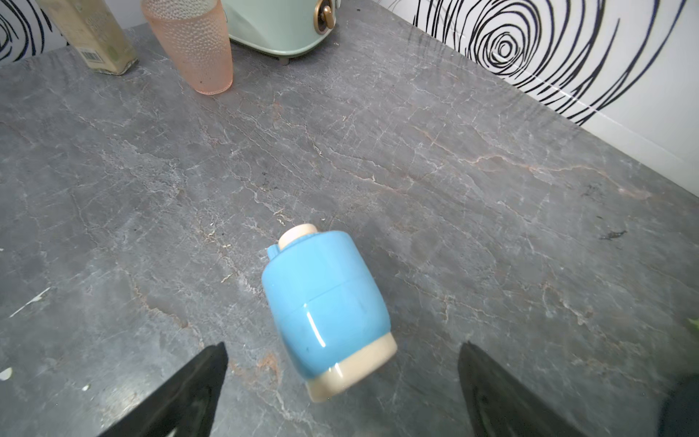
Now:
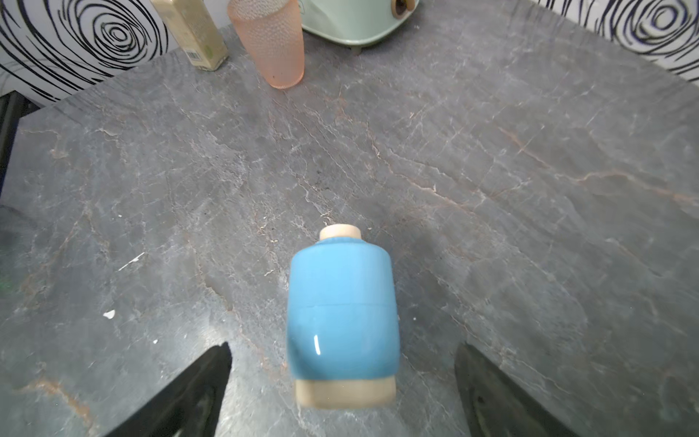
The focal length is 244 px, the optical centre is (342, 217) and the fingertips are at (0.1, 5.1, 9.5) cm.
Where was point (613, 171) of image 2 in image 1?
[493, 154]
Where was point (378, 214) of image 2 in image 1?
[328, 205]
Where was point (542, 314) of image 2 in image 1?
[467, 264]
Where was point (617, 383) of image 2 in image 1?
[520, 301]
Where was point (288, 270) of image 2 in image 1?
[253, 271]
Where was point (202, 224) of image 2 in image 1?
[133, 242]
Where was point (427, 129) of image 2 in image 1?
[359, 129]
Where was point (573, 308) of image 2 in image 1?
[486, 255]
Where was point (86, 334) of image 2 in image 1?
out of view
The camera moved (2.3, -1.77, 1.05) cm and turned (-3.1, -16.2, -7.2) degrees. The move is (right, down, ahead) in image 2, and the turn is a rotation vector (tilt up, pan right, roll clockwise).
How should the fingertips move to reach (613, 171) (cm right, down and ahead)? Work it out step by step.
Match in image 1: (493, 154)
Lens distortion: small, but non-square pixels can throw off triangulation
Depth by eye ~ 20.4 cm
Right of the camera ~ 22.7 cm
Down from the camera ~ -3.6 cm
From the fingertips = (right, down, depth) - fingertips = (22.7, -3.6, 20.4) - (0.1, 5.1, 9.5) = (22.6, -8.7, 10.9) cm
Is that point where the fingertips would close? no
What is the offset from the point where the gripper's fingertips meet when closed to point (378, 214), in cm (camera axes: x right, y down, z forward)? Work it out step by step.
Match in image 1: (328, 205)
Lens distortion: small
Corrected for the turn = (328, 205) rotated by (3.1, 16.2, 7.2) degrees = (400, 194)
Parallax in x = 400 - 378 = 22 px
Pixels from centre = 400 - 342 = 58 px
Depth = (focal length * move right - pixels from centre * move ahead) / parallax = (244 * 2.3 - 58 * 1.05) / 22 = (561.2 - 60.9) / 22 = 500.3 / 22 = 22.7 cm
Right of the camera = (x - centre x) * depth / focal length = (378 - 342) * 22.7 / 244 = 3.3 cm
Down from the camera = (y - centre y) * depth / focal length = (214 - 217) * 22.7 / 244 = -0.3 cm
From the fingertips = (right, down, depth) - fingertips = (3.3, -0.3, 22.7) - (0.1, 5.1, 9.5) = (3.2, -5.4, 13.2) cm
Is that point where the fingertips would close? no
